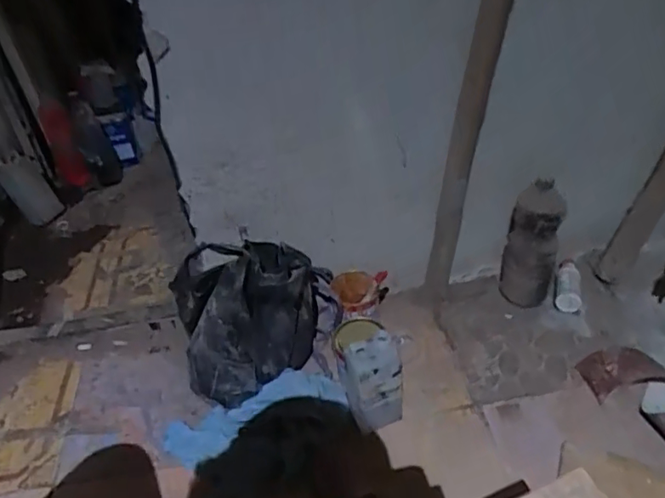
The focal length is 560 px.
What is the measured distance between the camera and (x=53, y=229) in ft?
5.052

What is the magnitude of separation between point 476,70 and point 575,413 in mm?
642

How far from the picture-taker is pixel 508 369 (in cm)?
113.2

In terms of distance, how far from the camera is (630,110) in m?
1.124

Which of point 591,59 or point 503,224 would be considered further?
point 503,224

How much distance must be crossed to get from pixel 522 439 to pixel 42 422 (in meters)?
0.928

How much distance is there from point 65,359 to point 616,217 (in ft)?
4.150

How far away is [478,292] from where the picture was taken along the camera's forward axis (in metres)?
1.282

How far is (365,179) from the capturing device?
1.122 metres

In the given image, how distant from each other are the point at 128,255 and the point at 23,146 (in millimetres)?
443

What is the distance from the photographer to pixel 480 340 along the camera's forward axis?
1190mm

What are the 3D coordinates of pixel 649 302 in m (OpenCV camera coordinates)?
(0.702, 0.120, 1.236)

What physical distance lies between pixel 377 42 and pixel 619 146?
0.701m

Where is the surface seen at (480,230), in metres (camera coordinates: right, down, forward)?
(0.325, -0.040, 1.227)

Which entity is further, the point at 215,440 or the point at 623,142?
the point at 623,142

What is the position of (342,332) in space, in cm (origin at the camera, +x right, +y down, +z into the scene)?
(2.0, 17.0, 113.4)

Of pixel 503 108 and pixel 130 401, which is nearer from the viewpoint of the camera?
pixel 503 108

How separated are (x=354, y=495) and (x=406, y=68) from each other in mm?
678

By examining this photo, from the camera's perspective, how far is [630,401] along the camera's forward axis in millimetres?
1015

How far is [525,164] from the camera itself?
1.132 metres

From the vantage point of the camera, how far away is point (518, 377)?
1114 mm
